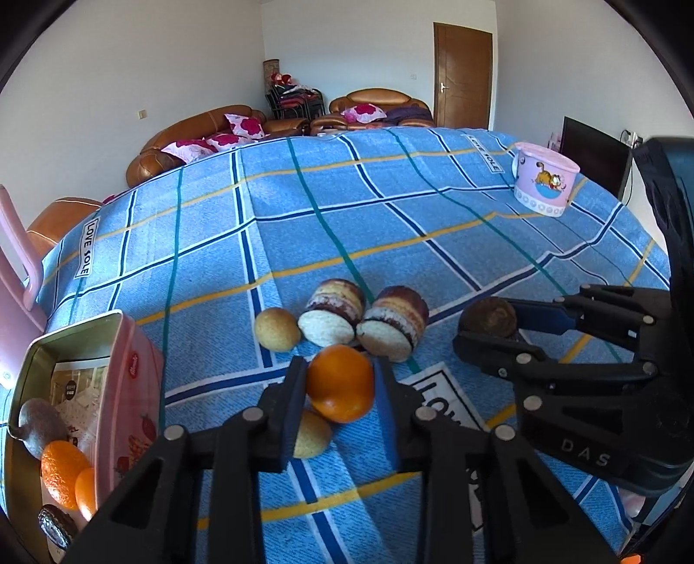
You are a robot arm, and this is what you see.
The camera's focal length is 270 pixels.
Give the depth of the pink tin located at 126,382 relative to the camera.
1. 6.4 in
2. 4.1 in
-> 2
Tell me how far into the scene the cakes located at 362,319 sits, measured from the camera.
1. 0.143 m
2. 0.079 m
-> 1
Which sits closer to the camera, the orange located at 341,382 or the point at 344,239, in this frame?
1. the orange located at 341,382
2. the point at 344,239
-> 1
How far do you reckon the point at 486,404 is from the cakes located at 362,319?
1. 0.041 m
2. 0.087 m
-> 2
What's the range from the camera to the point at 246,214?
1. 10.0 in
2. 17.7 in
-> 1
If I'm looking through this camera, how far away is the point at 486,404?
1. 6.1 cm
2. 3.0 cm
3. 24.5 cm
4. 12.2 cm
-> 4
